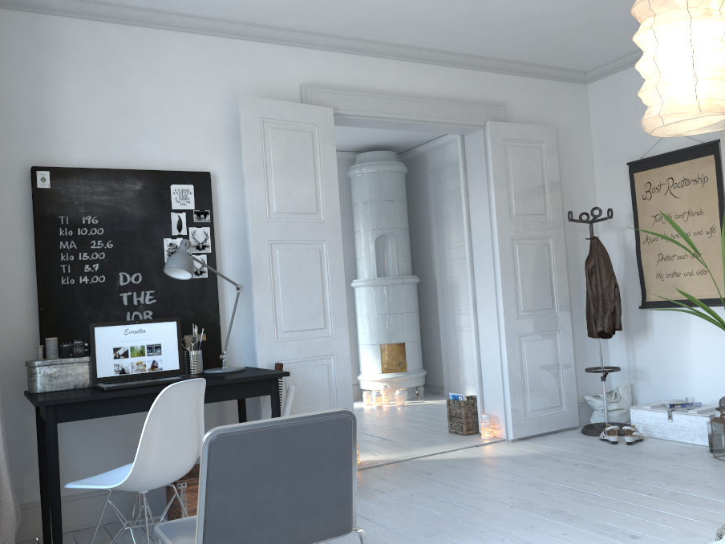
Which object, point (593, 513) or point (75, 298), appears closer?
point (593, 513)

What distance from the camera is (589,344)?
5.66 metres

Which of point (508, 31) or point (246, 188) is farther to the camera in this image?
point (508, 31)

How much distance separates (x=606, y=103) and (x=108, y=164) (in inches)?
151

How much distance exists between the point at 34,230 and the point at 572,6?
3404 mm

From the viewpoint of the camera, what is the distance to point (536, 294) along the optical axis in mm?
5315

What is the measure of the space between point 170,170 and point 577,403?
3.44 metres

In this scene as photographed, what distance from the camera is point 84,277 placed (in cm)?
382

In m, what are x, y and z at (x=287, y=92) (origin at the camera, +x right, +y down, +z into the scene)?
(-0.48, -1.14, 4.54)

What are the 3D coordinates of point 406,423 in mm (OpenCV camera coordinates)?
(386, 1332, 6246)

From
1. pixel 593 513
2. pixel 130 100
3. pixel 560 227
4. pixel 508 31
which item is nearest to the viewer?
pixel 593 513

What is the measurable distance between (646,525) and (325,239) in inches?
95.2

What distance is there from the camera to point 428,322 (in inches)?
323

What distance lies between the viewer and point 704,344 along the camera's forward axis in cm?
499

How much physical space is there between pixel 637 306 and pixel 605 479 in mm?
1956

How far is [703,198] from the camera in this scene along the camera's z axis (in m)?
4.92

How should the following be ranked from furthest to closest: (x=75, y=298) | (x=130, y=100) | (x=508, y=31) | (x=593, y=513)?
1. (x=508, y=31)
2. (x=130, y=100)
3. (x=75, y=298)
4. (x=593, y=513)

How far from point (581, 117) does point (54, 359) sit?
14.3 ft

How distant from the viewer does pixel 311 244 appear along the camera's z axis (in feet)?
14.5

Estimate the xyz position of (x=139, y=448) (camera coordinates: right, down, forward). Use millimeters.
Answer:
(-831, 661, 2667)

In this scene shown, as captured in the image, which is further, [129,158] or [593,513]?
[129,158]

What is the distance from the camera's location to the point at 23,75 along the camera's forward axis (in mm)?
3809

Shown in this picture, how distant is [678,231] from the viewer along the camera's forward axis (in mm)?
4392
